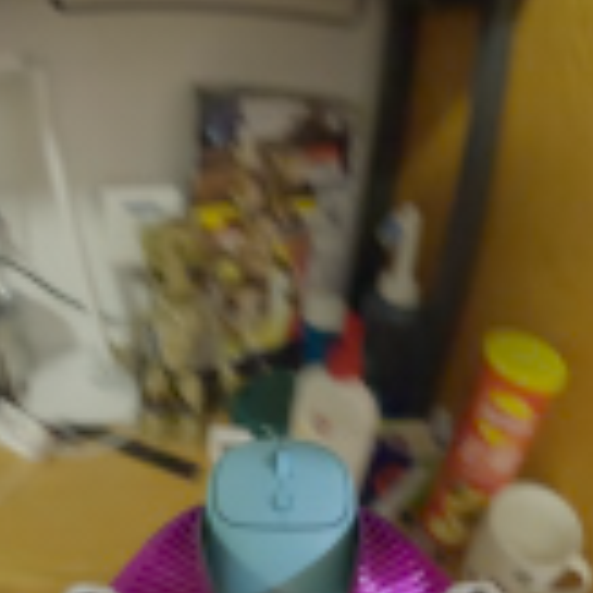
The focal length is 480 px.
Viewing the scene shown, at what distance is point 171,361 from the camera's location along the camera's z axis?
504 millimetres

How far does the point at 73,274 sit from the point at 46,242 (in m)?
0.056

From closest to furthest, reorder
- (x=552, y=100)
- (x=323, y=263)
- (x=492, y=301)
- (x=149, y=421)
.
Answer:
(x=552, y=100) < (x=492, y=301) < (x=149, y=421) < (x=323, y=263)

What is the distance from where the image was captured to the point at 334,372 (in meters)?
0.392

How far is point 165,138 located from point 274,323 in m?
0.268

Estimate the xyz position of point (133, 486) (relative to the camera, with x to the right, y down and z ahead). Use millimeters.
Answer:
(-166, 193, 439)

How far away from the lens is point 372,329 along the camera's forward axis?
51.0 cm

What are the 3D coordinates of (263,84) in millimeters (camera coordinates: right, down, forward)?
(-37, -259, 539)

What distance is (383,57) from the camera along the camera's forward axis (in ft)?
1.811

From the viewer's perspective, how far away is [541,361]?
1.105 ft

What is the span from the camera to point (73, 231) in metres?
0.457

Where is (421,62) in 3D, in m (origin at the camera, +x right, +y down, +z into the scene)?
(0.156, -0.290, 0.523)

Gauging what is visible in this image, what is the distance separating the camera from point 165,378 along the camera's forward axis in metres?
0.498

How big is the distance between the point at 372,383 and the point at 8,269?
46.7cm

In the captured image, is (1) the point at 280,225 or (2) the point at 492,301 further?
(1) the point at 280,225

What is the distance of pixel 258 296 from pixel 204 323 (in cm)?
8.5

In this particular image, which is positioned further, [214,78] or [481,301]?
[214,78]

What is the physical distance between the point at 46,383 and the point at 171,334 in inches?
7.55

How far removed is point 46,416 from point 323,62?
0.543 meters

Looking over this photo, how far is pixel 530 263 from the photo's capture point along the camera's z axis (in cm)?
40.6

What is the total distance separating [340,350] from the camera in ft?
1.266

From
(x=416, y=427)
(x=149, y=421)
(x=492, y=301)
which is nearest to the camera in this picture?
(x=492, y=301)

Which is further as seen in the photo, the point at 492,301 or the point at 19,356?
the point at 19,356
